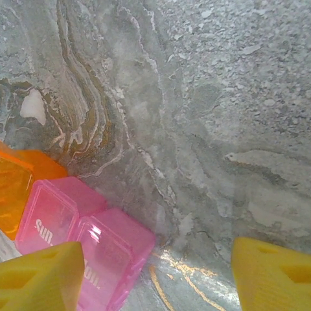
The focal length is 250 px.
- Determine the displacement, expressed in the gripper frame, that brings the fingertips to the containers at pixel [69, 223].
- Left by 3.6 centimetres / up by 0.2 centimetres / forward by 1.3 centimetres
